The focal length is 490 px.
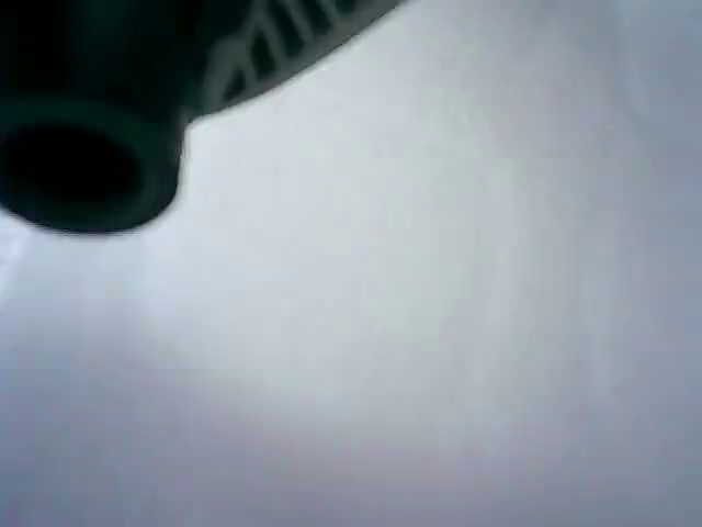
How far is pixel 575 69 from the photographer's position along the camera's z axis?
14.3cm

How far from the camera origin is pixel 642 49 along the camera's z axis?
13.9 cm

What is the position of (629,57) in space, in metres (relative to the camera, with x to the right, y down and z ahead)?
(0.075, -0.058, 0.140)

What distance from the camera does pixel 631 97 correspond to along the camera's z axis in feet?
0.479

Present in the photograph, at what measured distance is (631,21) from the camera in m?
0.136

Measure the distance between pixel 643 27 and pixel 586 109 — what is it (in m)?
0.025

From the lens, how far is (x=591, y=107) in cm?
14.8

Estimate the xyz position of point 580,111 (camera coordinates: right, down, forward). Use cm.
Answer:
(6.5, -4.6, 14.9)

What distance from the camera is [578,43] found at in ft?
0.458

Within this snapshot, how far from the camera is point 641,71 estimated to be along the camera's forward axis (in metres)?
0.143

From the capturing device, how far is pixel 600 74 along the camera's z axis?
143 millimetres

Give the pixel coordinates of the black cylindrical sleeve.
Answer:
(82, 165)
